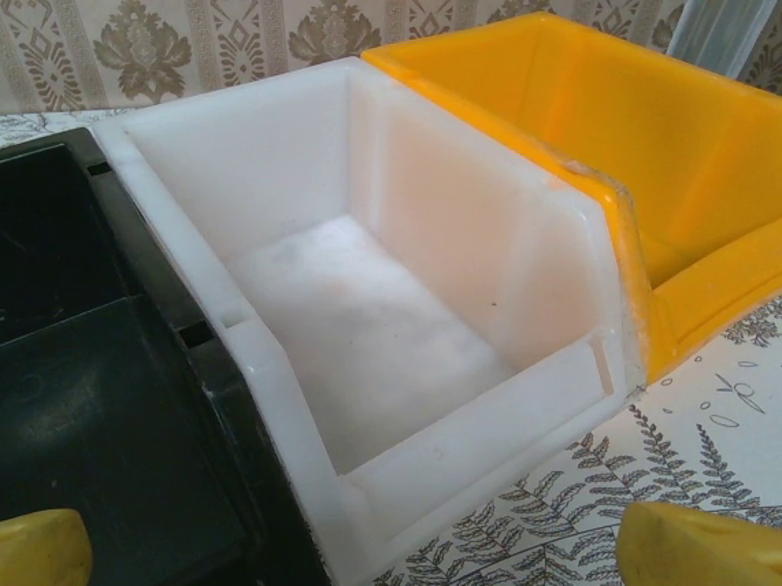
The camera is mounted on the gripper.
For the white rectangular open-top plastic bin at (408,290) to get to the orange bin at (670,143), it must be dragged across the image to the right.
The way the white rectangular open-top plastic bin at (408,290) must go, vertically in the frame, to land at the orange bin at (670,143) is up.
